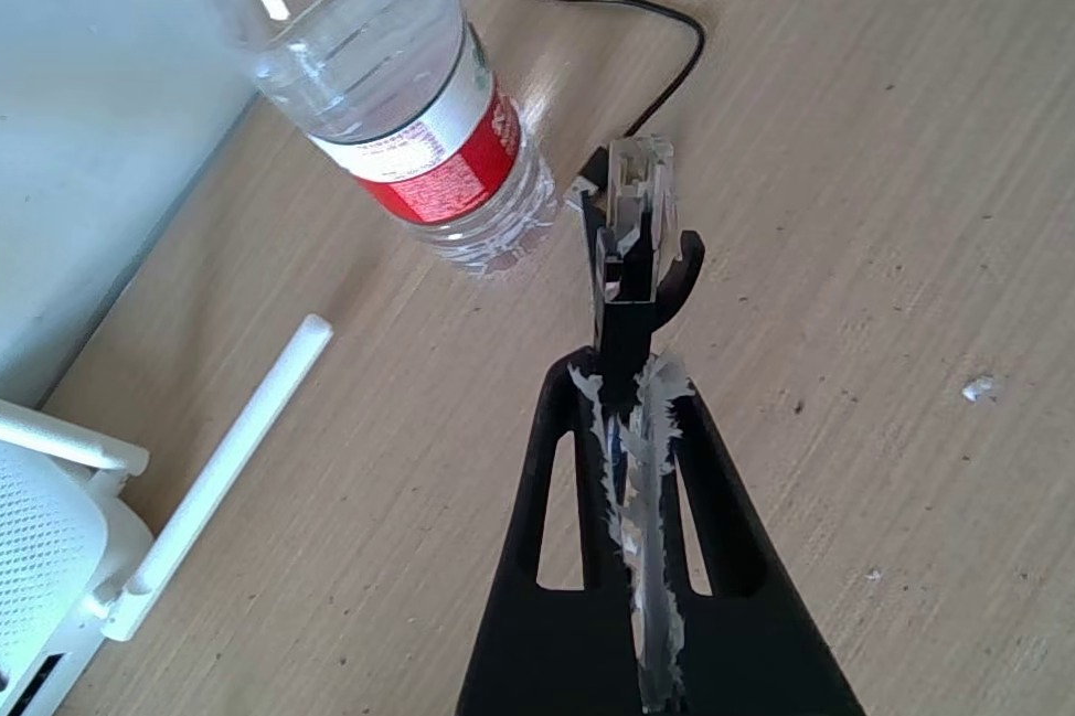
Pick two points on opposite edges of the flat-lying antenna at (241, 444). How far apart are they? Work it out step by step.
Real span ≈ 17.6 cm
Endpoints: (107, 638), (326, 322)
Apparent span = √((326 - 107)² + (638 - 322)²) = 384 px
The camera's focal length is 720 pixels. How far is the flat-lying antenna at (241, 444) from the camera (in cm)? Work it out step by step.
Depth = focal length · real span / apparent span = 720 · 17.6 / 384 = 33.0 cm
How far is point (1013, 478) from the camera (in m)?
0.255
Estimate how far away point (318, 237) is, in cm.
35.8
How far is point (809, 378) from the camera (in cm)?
28.1
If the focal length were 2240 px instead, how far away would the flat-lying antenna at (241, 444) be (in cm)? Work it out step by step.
Depth = focal length · real span / apparent span = 2240 · 17.6 / 384 = 102.7 cm
